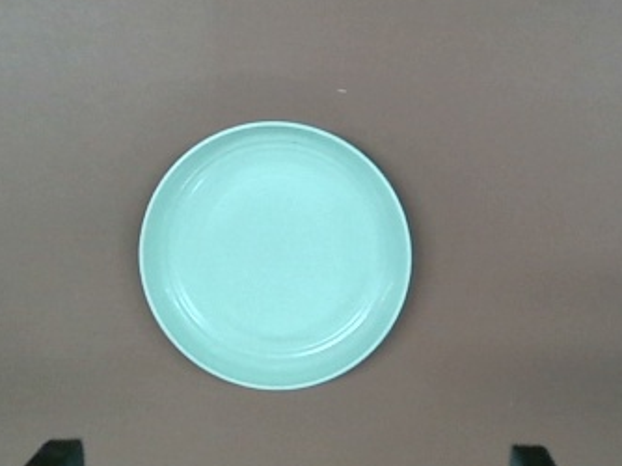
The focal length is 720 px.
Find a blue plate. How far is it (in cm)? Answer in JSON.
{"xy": [274, 237], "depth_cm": 54.2}
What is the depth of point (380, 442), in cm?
56.4
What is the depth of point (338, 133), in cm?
53.7
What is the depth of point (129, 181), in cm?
54.5
